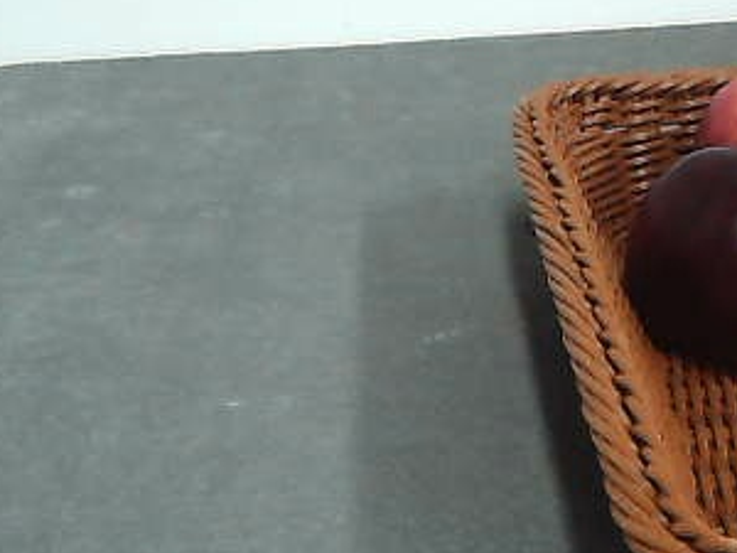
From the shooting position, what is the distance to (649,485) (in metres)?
0.229

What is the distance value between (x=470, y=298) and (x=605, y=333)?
146 millimetres

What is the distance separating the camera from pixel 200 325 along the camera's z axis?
0.416 meters

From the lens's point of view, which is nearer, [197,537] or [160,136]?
[197,537]

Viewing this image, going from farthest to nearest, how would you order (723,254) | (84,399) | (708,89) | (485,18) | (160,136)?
1. (485,18)
2. (160,136)
3. (708,89)
4. (84,399)
5. (723,254)

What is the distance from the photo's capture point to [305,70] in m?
0.691

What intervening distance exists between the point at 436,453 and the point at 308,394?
5.4 centimetres

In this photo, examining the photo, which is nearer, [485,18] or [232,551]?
[232,551]

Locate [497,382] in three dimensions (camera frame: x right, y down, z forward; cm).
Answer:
(4.3, 3.5, 37.3)

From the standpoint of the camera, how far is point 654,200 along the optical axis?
35.2cm

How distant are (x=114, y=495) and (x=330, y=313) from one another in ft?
0.400

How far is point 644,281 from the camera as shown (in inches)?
13.98

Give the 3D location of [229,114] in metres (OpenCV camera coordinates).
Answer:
(-0.078, -0.090, 0.632)

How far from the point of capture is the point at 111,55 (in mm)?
718

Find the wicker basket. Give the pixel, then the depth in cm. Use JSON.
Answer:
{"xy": [691, 527], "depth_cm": 21.6}

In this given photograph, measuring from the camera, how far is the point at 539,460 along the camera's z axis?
33.4 centimetres

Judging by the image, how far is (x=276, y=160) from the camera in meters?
0.558
